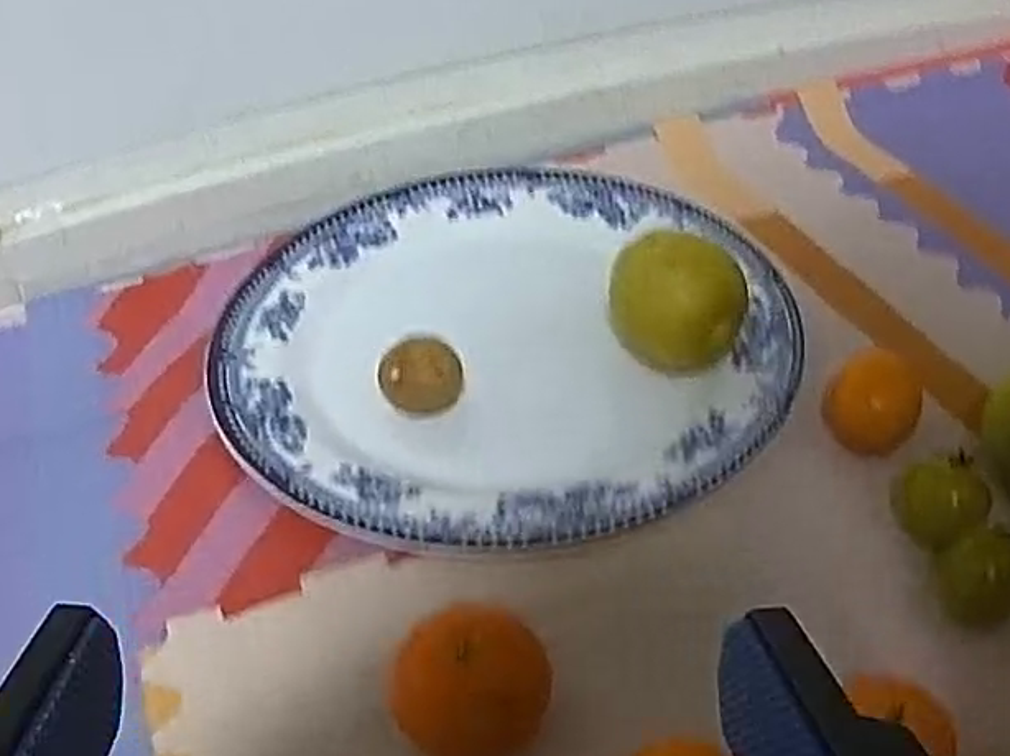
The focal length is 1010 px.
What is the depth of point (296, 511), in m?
0.328
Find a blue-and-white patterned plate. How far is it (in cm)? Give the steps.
Position in the image: (268, 421)
Endpoints: (204, 359), (803, 359)
Size in the image = 803 − 204 = 599 px
Physical size ≈ 22.0 cm
Distance from the camera = focal length × physical size / size in the image = 1010 × 22.0 / 599 = 37.1 cm
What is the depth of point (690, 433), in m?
0.324
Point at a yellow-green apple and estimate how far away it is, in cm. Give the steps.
Position in the image: (675, 298)
Endpoints: (611, 272), (737, 331)
Size in the image = √((737 − 611)² + (331 − 272)²) = 139 px
Physical size ≈ 4.9 cm
Distance from the camera = focal length × physical size / size in the image = 1010 × 4.9 / 139 = 35.6 cm
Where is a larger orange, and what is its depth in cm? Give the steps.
Position in the image: (469, 684)
Endpoints: (387, 688), (553, 688)
Size in the image = 553 − 387 = 166 px
Physical size ≈ 4.1 cm
Distance from the camera = focal length × physical size / size in the image = 1010 × 4.1 / 166 = 24.9 cm
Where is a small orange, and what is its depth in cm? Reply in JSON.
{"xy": [872, 400], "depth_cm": 30.4}
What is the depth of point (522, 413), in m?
0.350
